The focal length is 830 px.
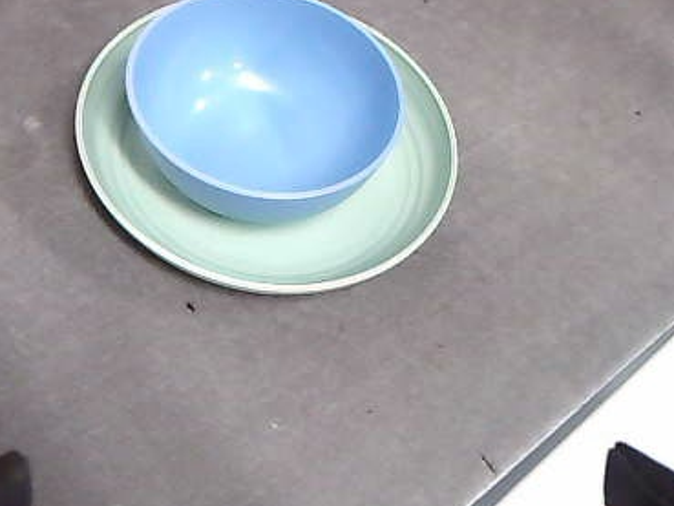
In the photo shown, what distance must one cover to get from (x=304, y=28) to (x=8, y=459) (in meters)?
0.38

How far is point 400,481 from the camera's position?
37.1 centimetres

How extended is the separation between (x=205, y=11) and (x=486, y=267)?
0.660ft

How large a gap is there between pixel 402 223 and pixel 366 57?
9.4cm

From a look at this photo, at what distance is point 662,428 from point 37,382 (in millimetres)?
299

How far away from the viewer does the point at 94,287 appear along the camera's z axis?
15.50 inches

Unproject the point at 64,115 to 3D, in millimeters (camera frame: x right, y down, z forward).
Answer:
(-146, -74, 445)

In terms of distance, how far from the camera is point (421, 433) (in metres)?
0.39

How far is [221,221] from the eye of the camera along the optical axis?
42.6 centimetres

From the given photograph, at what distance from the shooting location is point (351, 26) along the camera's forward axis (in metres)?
0.45

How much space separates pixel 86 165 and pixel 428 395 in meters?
0.20

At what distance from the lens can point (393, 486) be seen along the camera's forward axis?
370 millimetres

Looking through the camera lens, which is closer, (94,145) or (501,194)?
(94,145)

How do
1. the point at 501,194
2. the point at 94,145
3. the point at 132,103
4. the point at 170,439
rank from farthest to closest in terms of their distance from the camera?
the point at 501,194 > the point at 94,145 > the point at 132,103 > the point at 170,439

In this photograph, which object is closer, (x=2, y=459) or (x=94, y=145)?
(x=2, y=459)

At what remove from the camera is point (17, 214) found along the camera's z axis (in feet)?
1.34

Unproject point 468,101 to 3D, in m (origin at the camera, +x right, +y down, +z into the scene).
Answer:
(0.080, -0.092, 0.509)

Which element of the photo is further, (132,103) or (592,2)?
(592,2)

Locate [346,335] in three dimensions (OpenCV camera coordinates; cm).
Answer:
(0.4, 4.1, 40.7)

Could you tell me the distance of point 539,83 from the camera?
53.0 cm

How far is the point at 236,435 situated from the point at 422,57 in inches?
10.78

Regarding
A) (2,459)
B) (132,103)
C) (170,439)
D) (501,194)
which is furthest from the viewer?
(501,194)

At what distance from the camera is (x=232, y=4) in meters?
0.45
